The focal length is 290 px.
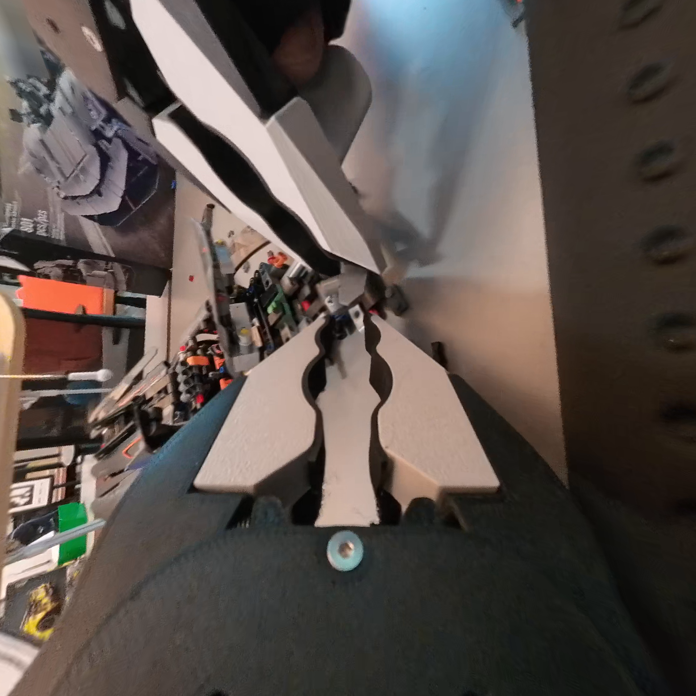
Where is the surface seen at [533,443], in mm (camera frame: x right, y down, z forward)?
(70, 36, 109)

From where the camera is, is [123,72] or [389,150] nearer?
[123,72]

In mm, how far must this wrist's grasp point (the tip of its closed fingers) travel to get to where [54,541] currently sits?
369

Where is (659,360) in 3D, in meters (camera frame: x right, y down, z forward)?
(0.079, 0.003, 0.074)

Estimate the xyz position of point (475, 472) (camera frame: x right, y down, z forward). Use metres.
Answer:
(0.028, 0.028, 0.065)

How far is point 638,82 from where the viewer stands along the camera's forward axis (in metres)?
0.079

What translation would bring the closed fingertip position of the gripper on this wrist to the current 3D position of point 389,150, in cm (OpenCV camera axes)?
(2.4, -9.6, 1.4)

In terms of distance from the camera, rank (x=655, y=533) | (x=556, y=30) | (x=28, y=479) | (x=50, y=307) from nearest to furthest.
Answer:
(x=655, y=533) → (x=556, y=30) → (x=50, y=307) → (x=28, y=479)

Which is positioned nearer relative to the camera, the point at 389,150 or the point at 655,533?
the point at 655,533

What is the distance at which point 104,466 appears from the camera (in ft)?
0.755

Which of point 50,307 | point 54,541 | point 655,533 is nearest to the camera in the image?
point 655,533

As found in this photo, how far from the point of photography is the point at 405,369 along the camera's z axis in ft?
0.315

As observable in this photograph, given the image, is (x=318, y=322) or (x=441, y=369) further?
(x=318, y=322)

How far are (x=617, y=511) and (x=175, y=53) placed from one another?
0.174 m

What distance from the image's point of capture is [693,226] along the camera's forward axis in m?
0.071

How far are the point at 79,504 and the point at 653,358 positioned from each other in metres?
2.305

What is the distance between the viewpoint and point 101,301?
1404mm

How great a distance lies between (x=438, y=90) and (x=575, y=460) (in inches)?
6.87

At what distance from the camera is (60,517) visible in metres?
1.480

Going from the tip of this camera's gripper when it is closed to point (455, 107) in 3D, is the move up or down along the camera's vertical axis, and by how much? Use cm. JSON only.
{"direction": "up", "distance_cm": 9.8}

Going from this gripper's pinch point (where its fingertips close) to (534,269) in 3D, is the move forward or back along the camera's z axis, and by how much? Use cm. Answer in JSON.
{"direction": "back", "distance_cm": 3.9}

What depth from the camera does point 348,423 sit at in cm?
17.7

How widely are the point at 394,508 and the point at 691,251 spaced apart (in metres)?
0.145

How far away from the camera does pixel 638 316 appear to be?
0.077 metres

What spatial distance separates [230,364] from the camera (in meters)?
0.157

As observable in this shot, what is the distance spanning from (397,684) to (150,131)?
182 millimetres

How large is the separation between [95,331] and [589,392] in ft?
4.723
